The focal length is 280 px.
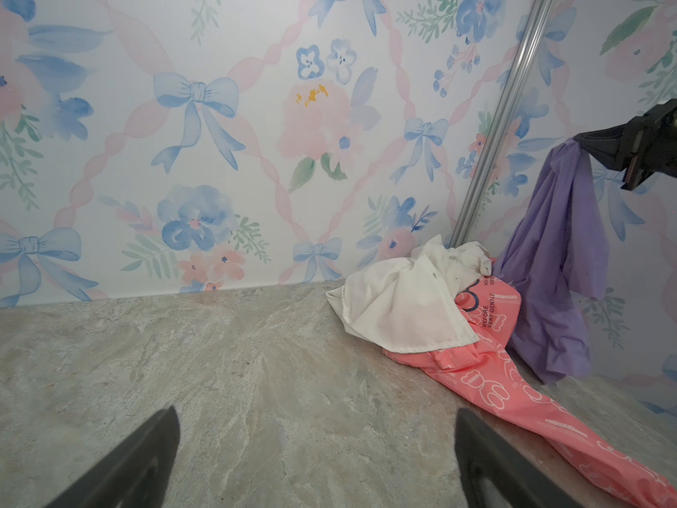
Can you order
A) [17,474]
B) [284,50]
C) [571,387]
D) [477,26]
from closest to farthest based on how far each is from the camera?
[17,474], [284,50], [571,387], [477,26]

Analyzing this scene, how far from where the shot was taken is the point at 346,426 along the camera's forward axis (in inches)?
15.57

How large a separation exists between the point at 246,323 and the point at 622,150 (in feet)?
2.13

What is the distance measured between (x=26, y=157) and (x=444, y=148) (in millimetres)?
901

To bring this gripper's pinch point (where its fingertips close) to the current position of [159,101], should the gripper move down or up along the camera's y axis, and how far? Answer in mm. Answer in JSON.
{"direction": "up", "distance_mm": 300}

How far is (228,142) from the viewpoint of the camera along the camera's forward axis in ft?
1.81

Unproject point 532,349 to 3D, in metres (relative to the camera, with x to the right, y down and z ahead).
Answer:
(0.360, 0.169, 0.563)

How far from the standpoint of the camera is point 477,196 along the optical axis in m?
0.93

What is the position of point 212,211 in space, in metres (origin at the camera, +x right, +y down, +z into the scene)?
(-0.269, -0.083, 0.582)

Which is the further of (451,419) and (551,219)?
(551,219)

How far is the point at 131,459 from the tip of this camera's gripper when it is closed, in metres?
0.05

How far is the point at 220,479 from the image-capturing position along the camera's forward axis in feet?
0.99

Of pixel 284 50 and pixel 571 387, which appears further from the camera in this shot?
pixel 571 387

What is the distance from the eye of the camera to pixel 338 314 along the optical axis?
611mm

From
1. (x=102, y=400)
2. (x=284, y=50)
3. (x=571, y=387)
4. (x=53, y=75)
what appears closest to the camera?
(x=102, y=400)

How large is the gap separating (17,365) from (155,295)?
0.24 metres

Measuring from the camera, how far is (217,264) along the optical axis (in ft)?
2.06

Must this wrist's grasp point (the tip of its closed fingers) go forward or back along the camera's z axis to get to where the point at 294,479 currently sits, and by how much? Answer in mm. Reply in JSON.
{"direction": "forward", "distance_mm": 227}

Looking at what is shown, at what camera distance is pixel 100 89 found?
42.9cm

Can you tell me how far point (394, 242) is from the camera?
0.88 metres

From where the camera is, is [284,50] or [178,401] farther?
[284,50]

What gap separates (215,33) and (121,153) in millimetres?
255

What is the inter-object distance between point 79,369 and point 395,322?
19.38 inches

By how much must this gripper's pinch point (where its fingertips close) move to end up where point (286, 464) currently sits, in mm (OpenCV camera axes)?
(-54, 183, 240)

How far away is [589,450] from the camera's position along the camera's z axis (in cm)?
37.8

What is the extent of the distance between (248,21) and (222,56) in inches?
2.90

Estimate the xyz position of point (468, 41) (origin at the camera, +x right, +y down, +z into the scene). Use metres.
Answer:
(0.312, -0.484, 0.735)
